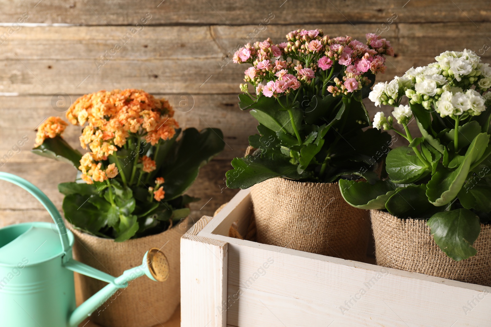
The real-world length of the orange flower cluster at pixel <120, 119> comes to approximately 4.9 inches.
Width-wise, the orange kalanchoe plant at pixel <126, 162> comes in at 8.2 inches.
The pink kalanchoe plant at pixel <309, 107> has a width of 7.1 inches.
Taking its longest dimension, the pink flower cluster at pixel <311, 62> measures about 6.1 inches.
The longest visible dimension of the burlap pot cover at pixel <309, 218> is 5.1 inches.
In camera coordinates, the orange flower cluster at pixel <120, 119> has a depth of 23.5 inches.
The distance separating the burlap pot cover at pixel <309, 218> and the pink kalanchoe plant at pixel <309, 107> is roughly 4.5 inches.
Measured in 3D, the distance from the orange flower cluster at pixel <120, 119> to the green leaf at pixel <259, 171> is 7.5 inches.
